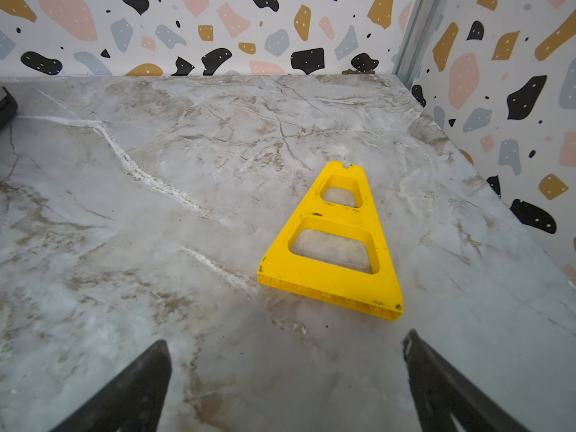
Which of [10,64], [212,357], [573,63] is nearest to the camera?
[212,357]

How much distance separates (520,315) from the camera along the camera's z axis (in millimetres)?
169

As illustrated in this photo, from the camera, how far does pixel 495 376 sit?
14.6 cm

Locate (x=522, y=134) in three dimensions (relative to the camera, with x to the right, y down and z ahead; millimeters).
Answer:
(255, -83, 261)

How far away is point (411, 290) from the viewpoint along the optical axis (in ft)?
0.57

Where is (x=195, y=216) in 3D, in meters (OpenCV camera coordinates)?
(-0.078, 0.000, 0.205)

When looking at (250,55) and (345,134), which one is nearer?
(345,134)

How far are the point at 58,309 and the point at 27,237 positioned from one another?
0.234 feet

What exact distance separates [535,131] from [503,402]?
0.821ft

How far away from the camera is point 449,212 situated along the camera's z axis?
0.22 meters

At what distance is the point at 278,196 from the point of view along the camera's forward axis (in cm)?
22.2

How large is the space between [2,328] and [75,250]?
0.175 ft

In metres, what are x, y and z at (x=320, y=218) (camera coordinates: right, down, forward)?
(0.026, 0.002, 0.189)

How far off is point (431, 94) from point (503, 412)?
0.43 meters

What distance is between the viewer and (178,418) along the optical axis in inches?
5.00

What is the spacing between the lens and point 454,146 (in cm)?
28.4

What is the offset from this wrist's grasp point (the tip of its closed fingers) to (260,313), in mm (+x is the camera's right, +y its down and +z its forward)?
(-20, 10, 65)

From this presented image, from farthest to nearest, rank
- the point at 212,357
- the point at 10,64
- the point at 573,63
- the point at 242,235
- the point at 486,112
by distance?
the point at 10,64, the point at 486,112, the point at 573,63, the point at 242,235, the point at 212,357

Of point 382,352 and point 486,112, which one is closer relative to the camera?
point 382,352

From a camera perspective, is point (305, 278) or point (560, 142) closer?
point (305, 278)

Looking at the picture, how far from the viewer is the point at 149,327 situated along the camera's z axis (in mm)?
153

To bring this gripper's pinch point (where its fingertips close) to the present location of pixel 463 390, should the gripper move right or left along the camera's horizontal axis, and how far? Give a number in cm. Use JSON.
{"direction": "right", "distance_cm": 4.8}

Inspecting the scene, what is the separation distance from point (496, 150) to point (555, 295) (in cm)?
17.5

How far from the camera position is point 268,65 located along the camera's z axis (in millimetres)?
402

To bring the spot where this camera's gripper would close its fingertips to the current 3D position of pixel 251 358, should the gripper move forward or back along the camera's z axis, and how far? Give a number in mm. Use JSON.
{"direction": "forward", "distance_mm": 50}

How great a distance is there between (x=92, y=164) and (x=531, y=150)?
1.464 ft

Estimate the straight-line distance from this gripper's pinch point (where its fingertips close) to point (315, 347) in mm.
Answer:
62
